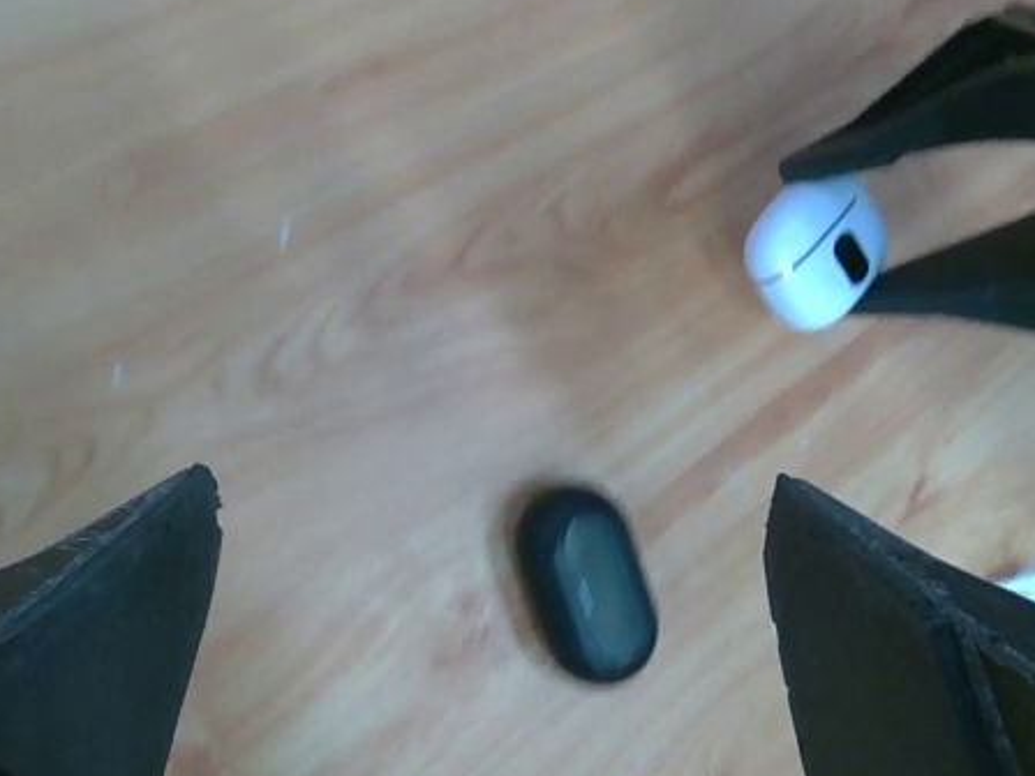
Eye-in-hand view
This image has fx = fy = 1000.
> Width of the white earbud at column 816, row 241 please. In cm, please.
~5.1 centimetres
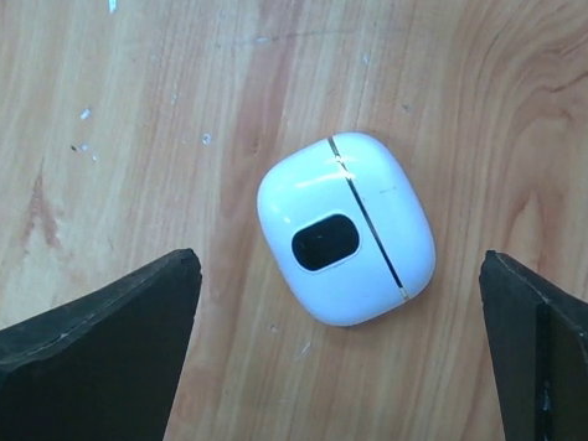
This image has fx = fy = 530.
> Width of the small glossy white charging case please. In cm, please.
~4.4 centimetres
